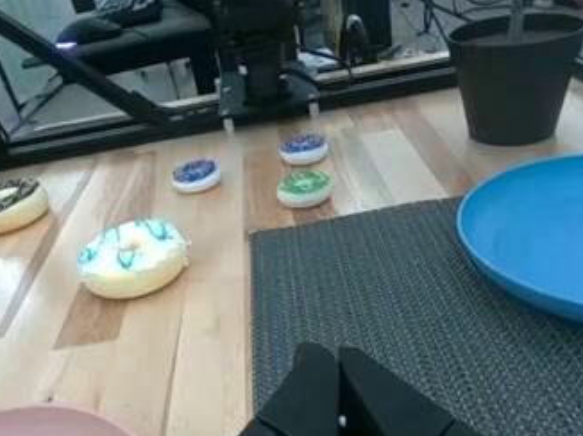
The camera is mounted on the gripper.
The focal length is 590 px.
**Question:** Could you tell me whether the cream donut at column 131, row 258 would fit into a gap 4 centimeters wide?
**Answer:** No.

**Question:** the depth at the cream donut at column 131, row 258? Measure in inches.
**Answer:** 16.8 inches.

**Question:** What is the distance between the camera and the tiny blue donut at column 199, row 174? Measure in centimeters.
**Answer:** 58.7 centimeters.

